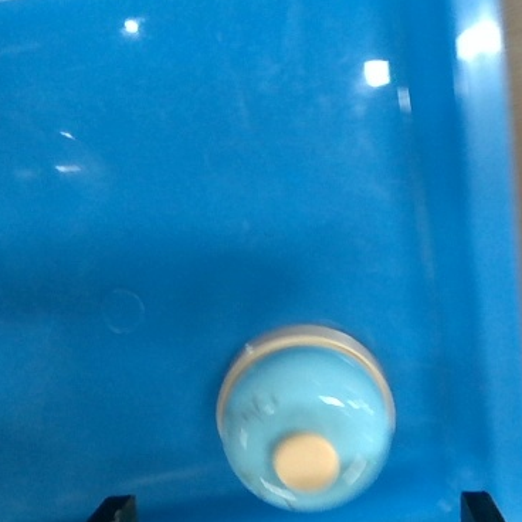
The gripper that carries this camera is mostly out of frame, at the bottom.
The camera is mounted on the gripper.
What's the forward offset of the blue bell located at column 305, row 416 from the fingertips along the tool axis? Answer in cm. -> ~1.8cm.
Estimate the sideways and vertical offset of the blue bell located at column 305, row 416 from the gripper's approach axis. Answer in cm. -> Right by 0.1cm; up by 2.1cm.
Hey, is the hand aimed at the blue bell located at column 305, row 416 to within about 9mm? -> No.
